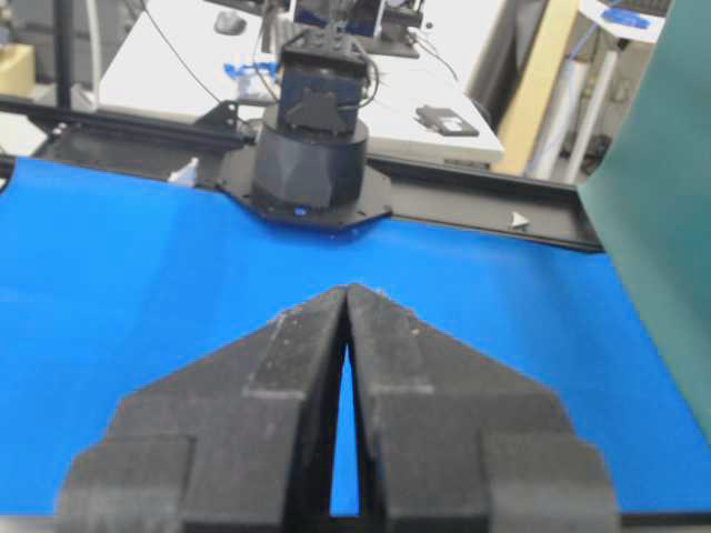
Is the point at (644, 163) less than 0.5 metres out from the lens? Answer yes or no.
No

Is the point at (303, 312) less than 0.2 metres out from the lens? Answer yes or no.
Yes

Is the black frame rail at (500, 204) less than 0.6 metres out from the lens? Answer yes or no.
No

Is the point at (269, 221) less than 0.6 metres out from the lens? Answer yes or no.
No

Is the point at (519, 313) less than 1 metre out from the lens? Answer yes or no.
Yes

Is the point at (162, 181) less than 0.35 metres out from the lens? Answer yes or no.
No

